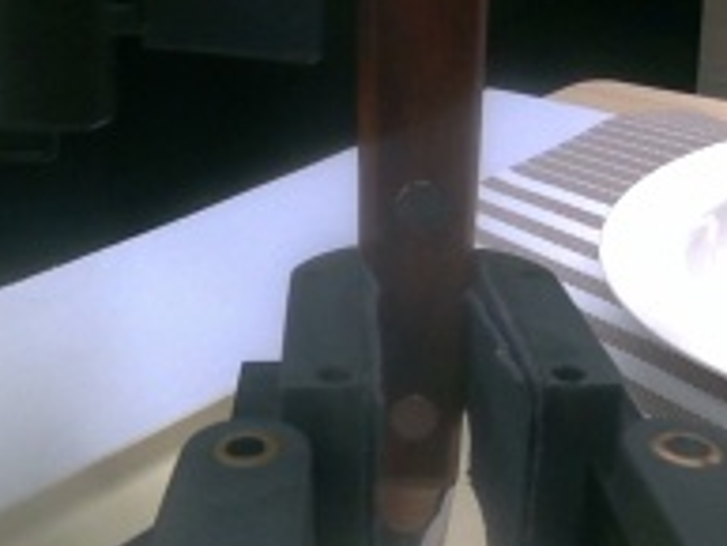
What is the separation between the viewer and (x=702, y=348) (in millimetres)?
255

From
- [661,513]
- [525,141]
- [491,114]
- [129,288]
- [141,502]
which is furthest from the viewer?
[491,114]

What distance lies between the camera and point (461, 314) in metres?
0.09

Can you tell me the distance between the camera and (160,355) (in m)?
0.37

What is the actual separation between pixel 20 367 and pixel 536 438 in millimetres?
361

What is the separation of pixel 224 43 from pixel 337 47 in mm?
630

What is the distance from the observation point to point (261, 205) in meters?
0.50

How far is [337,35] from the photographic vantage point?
2.534 feet

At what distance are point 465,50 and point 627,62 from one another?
3.924 ft

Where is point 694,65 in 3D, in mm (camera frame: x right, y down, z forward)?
(522, -327, 1301)

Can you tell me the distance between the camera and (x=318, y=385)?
68 millimetres

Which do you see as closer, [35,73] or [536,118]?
[35,73]

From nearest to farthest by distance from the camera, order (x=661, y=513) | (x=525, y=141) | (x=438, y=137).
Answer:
1. (x=661, y=513)
2. (x=438, y=137)
3. (x=525, y=141)

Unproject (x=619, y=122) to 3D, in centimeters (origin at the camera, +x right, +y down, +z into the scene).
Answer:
(15.5, -9.2, 50.1)

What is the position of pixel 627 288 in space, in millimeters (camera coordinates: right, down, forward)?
(92, 5, 288)

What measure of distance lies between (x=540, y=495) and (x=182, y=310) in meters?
0.34

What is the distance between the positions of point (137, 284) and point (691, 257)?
27.6 cm

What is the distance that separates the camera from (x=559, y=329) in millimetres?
77

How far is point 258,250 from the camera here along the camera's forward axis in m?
0.45

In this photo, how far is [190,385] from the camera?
0.34 m

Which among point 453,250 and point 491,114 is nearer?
point 453,250

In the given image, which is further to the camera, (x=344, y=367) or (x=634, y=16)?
(x=634, y=16)

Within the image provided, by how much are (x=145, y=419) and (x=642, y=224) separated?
21.4 cm
